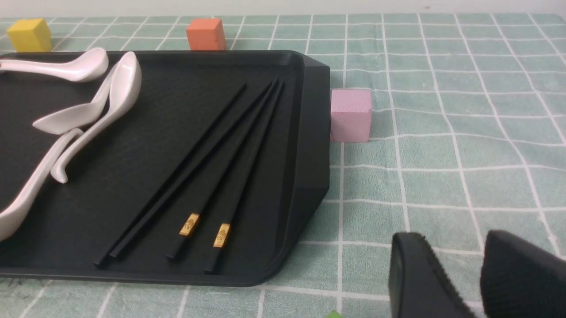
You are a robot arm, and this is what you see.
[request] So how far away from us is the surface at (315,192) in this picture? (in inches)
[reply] It's 10.5 inches away.
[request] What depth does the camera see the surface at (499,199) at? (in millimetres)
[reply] It's 283 millimetres away.
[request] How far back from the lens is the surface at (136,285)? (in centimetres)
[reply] The depth is 25.3 centimetres.
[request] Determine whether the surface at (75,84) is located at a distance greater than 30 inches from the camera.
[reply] nope
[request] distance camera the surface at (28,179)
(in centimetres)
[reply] 32.7 centimetres.
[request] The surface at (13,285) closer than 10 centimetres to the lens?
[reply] nope
